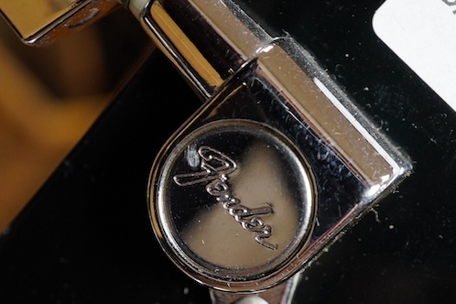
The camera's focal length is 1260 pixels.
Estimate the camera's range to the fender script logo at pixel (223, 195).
Around 12.1 cm.
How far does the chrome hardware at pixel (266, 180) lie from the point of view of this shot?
Around 12.0 cm.
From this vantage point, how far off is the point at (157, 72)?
Around 13.5 cm.
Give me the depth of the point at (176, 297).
Around 13.8 cm.
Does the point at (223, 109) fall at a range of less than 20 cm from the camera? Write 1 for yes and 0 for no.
1
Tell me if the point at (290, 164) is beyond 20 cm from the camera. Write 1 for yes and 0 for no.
0
